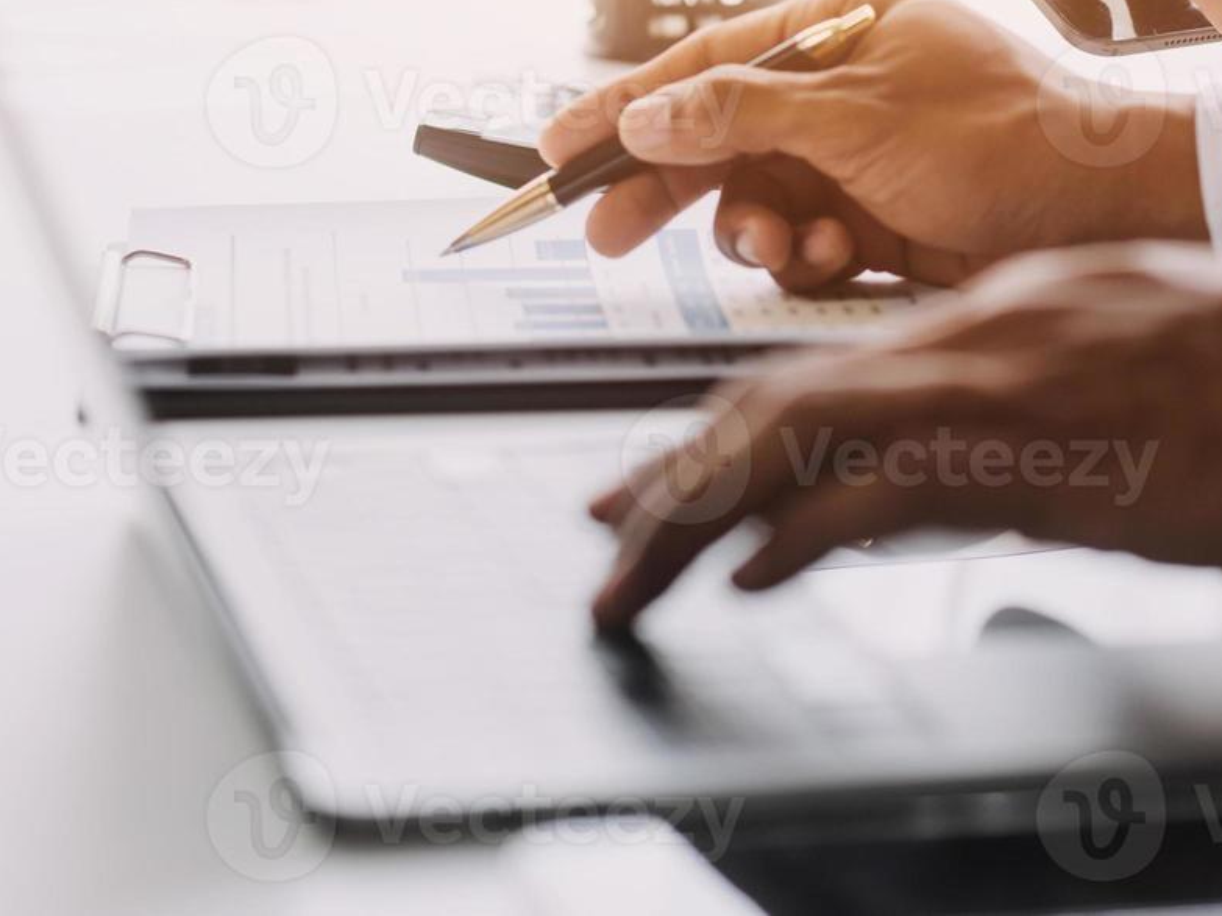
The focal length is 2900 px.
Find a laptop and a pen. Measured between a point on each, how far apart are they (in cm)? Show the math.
Laptop: at (515, 665), depth ≈ 58.3 cm
Pen: at (623, 163), depth ≈ 77.4 cm
Offset across the image ≈ 10.1 cm
Depth offset = 77.4 - 58.3 = 19.1 cm
Distance = sqrt(offset across the image^2 + depth offset^2) = sqrt(10.1^2 + 19.1^2) = 21.6 cm
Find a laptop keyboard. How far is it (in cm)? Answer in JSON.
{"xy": [525, 592], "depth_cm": 60.7}
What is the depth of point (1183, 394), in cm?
60.5
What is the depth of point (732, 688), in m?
0.586
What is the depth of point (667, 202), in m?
0.783
